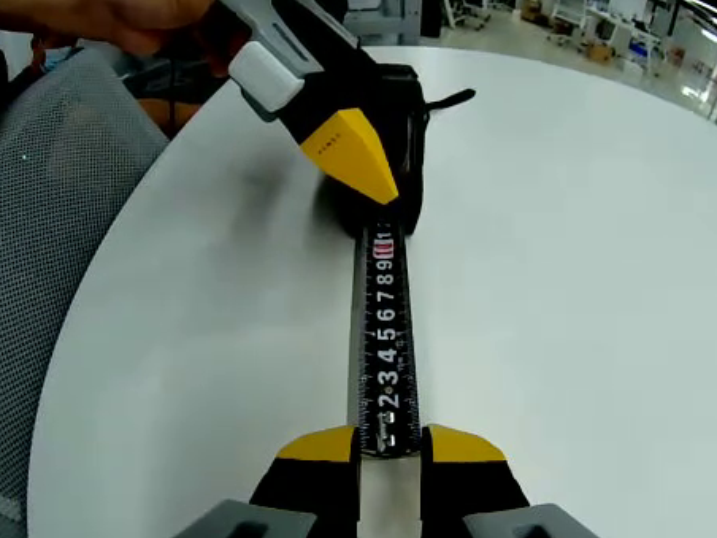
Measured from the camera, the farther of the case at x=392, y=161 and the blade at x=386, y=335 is the case.
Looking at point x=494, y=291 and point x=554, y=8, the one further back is point x=554, y=8.
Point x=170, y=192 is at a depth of 0.247 meters.
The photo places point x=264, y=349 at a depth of 0.160 meters.
